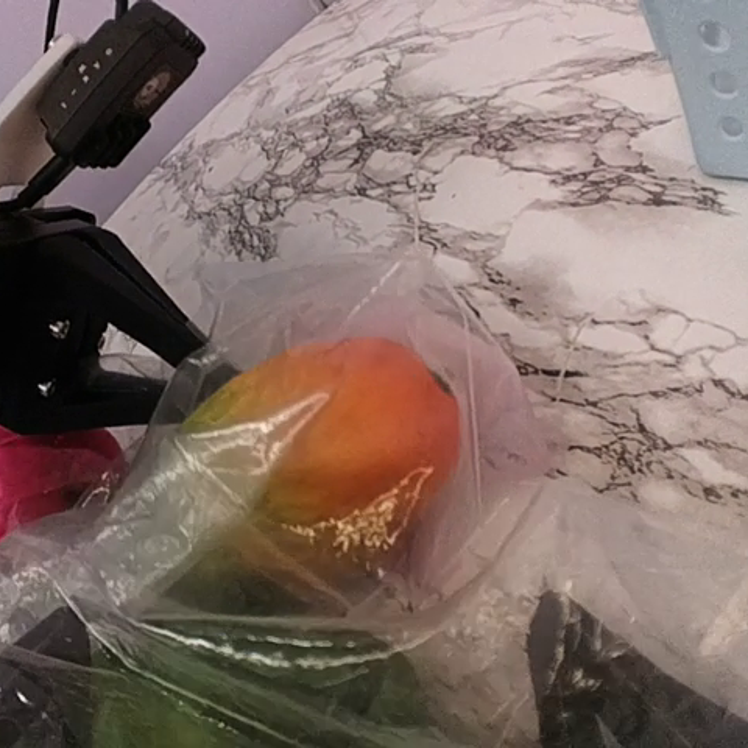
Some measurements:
> Suppose a depth-based mist overlay is applied to the picture. Which of the red fruit at (x=16, y=479) or the orange-yellow fruit at (x=359, y=437) would be hidden less by the mist?
the orange-yellow fruit
> Would the centre of the photo get closer to the red fruit at (x=16, y=479) if the red fruit at (x=16, y=479) were nudged slightly rightward?
yes
> Would `dist(the orange-yellow fruit at (x=359, y=437)) > dist(the red fruit at (x=16, y=479))` evaluate to true, with dist measured from the camera?
no
> To touch the red fruit at (x=16, y=479) and then the orange-yellow fruit at (x=359, y=437), should the gripper travel to the left or right?
right
